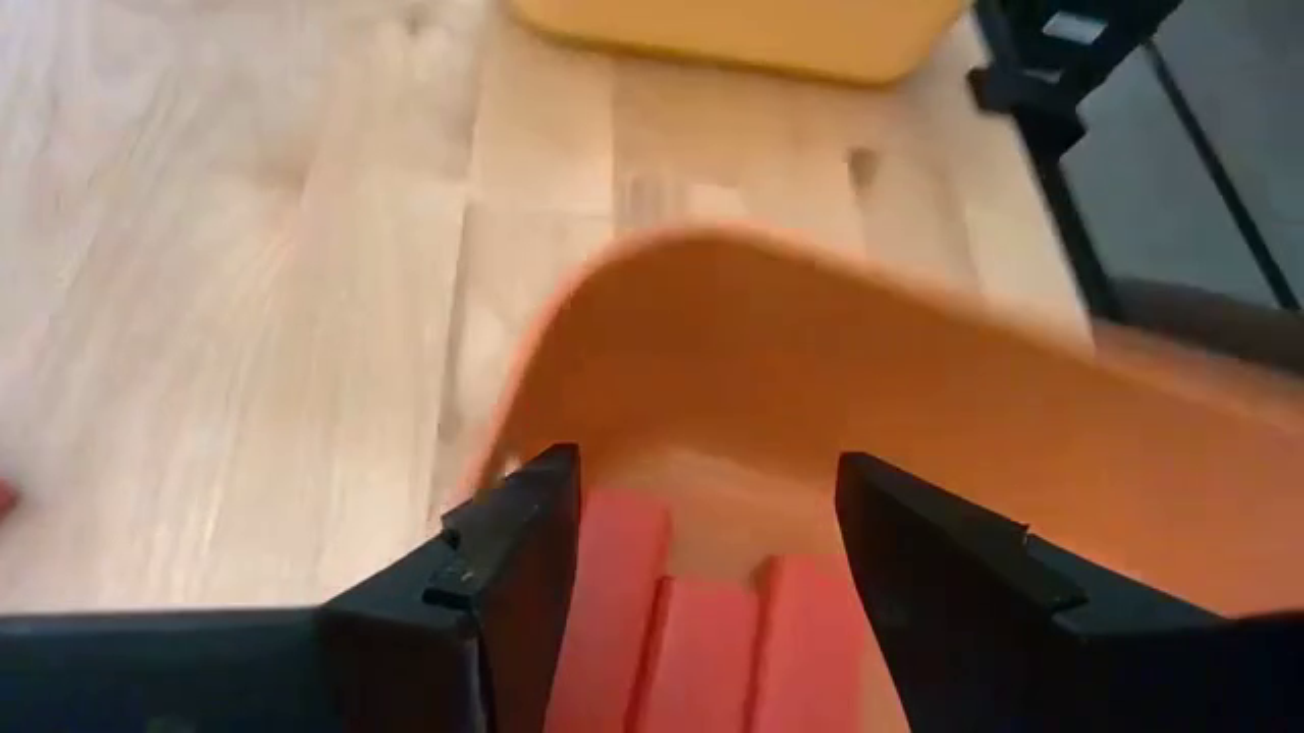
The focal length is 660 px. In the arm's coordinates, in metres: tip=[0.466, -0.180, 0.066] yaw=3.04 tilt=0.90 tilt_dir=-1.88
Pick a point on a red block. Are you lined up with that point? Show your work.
Red block: pixel (695, 691)
Where the gripper would land if it went straight down: (644, 564)
Error right in the image ≈ 0.012 m
Error up in the image ≈ -0.026 m
Image right, in the arm's axes = (cos(yaw), sin(yaw)) = (cos(3.04), sin(3.04)) = (-0.995, 0.101)
Image up, in the arm's axes = (-sin(yaw), cos(yaw)) = (-0.101, -0.995)
Move = error right × image right + error up × image up = 0.012 × (-0.995, 0.101) + (-0.026) × (-0.101, -0.995) = (-0.009, 0.027) m
New position = tip + move = (0.466, -0.180) + (-0.009, 0.027) = (0.457, -0.153) m
Distance to move = √((-0.009)² + 0.027²) = 0.028 m
Lined up (within 0.02 m)? 0.028 ≥ 0.02, so no
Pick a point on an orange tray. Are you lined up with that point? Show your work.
Orange tray: pixel (730, 357)
Where the gripper would land if it went straight down: (644, 564)
Error right in the image ≈ 0.015 m
Error up in the image ≈ 0.045 m
Image right, in the arm's axes = (cos(yaw), sin(yaw)) = (cos(3.04), sin(3.04)) = (-0.995, 0.101)
Image up, in the arm's axes = (-sin(yaw), cos(yaw)) = (-0.101, -0.995)
Move = error right × image right + error up × image up = 0.015 × (-0.995, 0.101) + 0.045 × (-0.101, -0.995) = (-0.019, -0.043) m
New position = tip + move = (0.466, -0.180) + (-0.019, -0.043) = (0.447, -0.223) m
Distance to move = √((-0.019)² + (-0.043)²) = 0.047 m
Lined up (within 0.02 m)? 0.047 ≥ 0.02, so no
